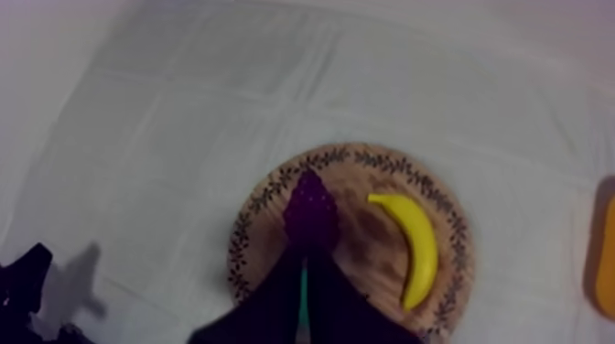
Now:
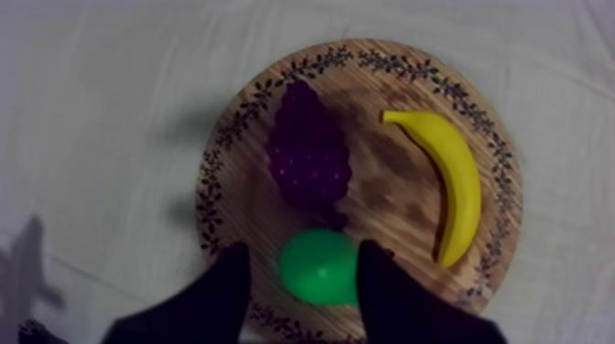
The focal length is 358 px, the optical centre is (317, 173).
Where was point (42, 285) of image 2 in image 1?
[89, 297]
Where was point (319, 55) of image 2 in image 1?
[327, 152]
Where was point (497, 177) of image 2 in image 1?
[454, 244]
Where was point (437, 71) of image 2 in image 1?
[411, 166]
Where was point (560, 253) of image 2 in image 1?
[512, 308]
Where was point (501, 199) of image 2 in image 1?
[456, 261]
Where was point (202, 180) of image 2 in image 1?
[235, 232]
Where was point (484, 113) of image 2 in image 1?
[445, 197]
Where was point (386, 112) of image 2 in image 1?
[370, 195]
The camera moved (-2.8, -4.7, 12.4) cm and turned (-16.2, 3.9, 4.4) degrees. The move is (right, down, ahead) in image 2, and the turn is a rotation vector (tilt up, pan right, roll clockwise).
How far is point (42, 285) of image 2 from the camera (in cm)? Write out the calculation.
Match in image 1: (89, 297)
Lens distortion: too large to triangulate
Depth ≈ 32.0 cm
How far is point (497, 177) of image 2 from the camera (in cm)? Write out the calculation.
Match in image 1: (454, 244)
Lens distortion: too large to triangulate
Depth ≈ 30.4 cm
